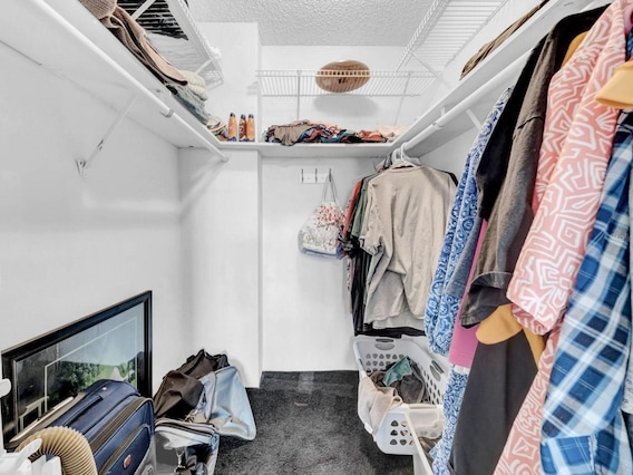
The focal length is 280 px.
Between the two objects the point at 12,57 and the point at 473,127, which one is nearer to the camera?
the point at 12,57

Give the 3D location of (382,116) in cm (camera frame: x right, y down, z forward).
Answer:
(51, -94, 222)

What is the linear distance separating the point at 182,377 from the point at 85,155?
1200 mm

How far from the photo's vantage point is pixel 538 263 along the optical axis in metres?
0.42

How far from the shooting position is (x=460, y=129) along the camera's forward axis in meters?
1.44

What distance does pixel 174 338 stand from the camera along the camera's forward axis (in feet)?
5.86

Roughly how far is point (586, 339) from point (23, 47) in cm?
140

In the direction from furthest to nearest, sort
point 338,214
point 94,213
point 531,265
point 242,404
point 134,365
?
1. point 338,214
2. point 242,404
3. point 134,365
4. point 94,213
5. point 531,265

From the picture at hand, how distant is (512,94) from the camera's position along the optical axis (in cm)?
58

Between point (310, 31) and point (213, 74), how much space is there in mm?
714

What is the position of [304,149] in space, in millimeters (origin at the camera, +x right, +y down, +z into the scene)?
(-87, -600, 1934)

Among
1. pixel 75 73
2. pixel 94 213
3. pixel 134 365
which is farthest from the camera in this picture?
pixel 134 365

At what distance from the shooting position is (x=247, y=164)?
6.28ft

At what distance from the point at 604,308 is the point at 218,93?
2176 mm

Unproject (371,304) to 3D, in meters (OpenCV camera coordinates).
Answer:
(0.29, 0.37, 1.55)

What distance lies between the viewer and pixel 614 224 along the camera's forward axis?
16.3 inches

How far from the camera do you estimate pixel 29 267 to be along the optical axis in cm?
81

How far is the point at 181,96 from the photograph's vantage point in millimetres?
1257

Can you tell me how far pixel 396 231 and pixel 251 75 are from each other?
144cm

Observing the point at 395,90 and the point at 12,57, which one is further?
the point at 395,90

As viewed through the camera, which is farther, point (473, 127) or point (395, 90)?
point (395, 90)

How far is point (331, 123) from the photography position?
220 centimetres

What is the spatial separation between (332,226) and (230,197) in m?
0.74
